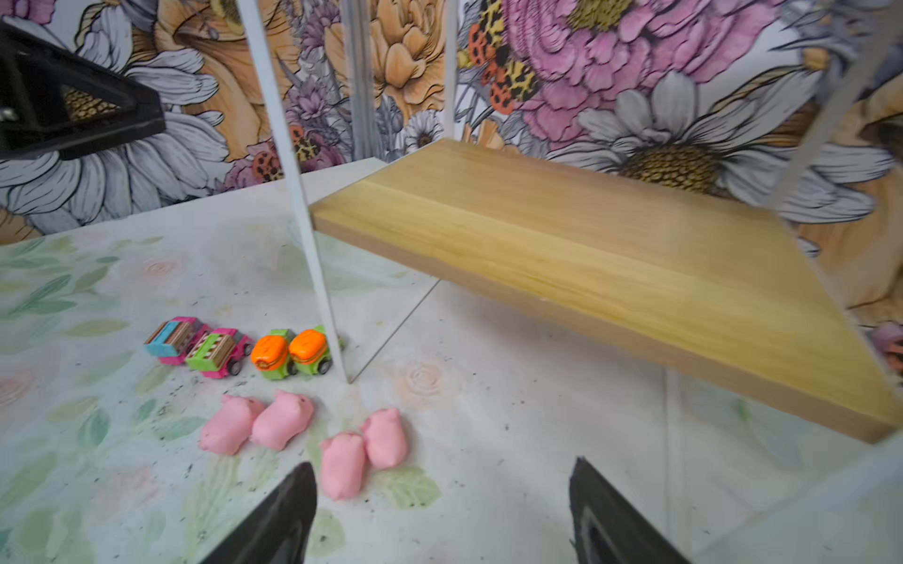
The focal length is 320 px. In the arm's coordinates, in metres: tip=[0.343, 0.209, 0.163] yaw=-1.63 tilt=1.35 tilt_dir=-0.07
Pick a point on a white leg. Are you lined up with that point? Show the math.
White leg: pixel (252, 20)
Where the gripper would land if lowered vertically: below the image
Gap right in the image ≈ -0.089 m
Gap up in the image ≈ 0.145 m
Image right, in the arm's axes = (cos(yaw), sin(yaw)) = (cos(-1.63), sin(-1.63)) = (-0.059, -0.998)
Image up, in the arm's axes = (-sin(yaw), cos(yaw)) = (0.998, -0.059)
Move = gap right × image right + gap up × image up = -0.089 × (-0.059, -0.998) + 0.145 × (0.998, -0.059) = (0.150, 0.080) m
Target = tip + move = (0.343, 0.209) + (0.150, 0.080) = (0.493, 0.289) m
Length of the move = √(0.150² + 0.080²) = 0.170 m
Lined up (within 0.02 m)? 0.170 ≥ 0.02, so no
